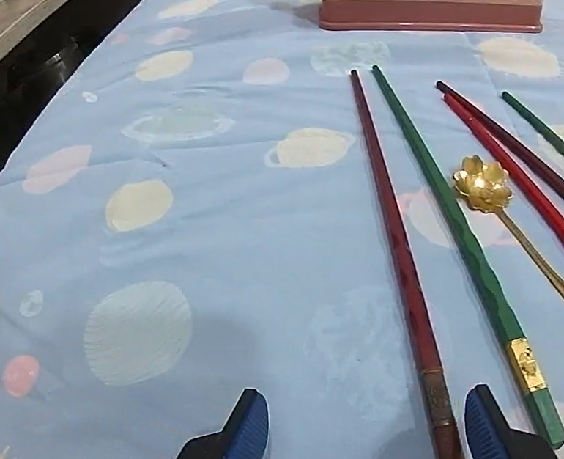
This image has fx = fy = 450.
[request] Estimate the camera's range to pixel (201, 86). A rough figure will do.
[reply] ~28 centimeters
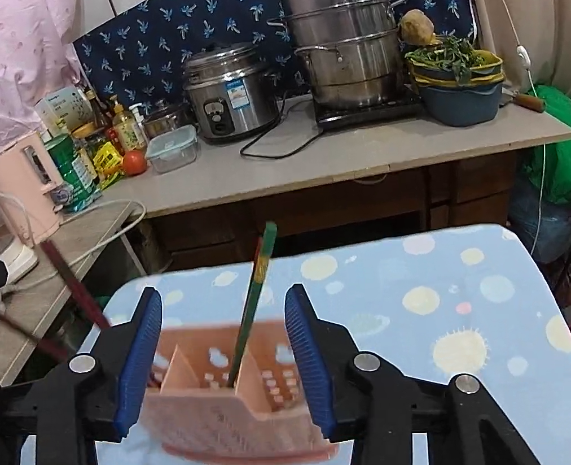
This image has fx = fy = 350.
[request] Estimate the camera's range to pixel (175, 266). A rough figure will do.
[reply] ~98 centimeters
